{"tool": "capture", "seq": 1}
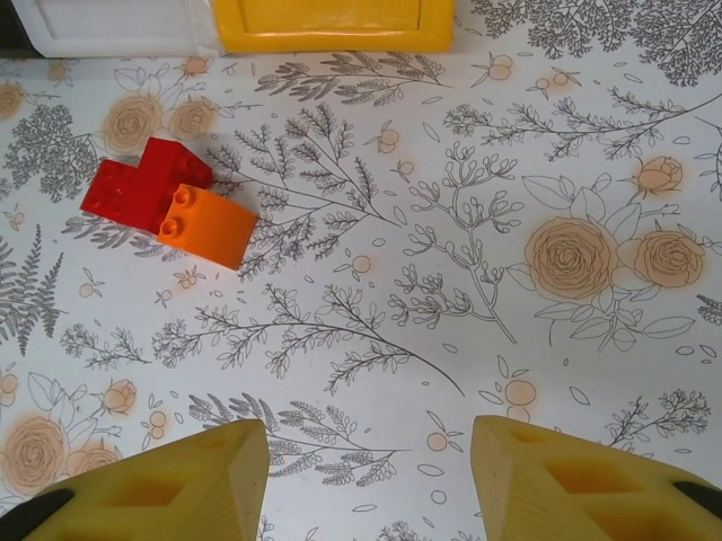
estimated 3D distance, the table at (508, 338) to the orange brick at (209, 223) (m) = 0.151
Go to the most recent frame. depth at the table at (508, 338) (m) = 0.199
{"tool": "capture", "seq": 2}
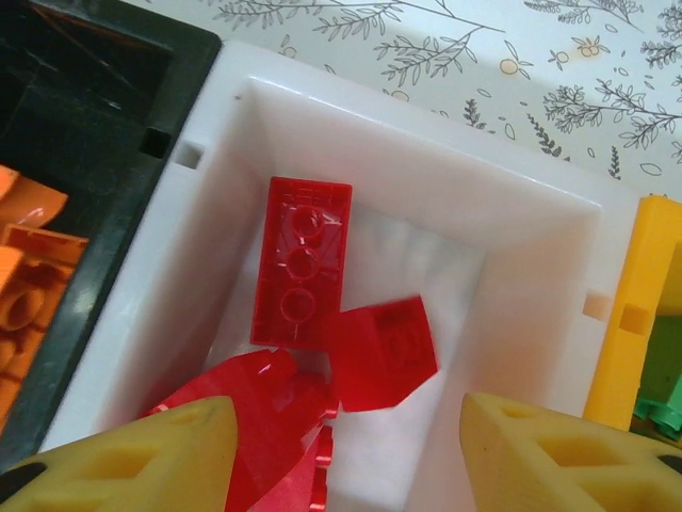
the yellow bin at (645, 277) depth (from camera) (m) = 0.107
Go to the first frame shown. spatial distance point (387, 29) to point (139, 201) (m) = 0.146
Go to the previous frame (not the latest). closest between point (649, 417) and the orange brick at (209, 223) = point (649, 417)
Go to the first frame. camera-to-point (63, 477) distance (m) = 0.226
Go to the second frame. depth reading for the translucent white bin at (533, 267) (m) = 0.137
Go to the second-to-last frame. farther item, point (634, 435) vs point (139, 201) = point (139, 201)
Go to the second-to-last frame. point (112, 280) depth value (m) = 0.247
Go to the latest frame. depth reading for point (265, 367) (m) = 0.126
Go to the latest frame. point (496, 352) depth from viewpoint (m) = 0.141
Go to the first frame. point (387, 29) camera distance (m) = 0.206
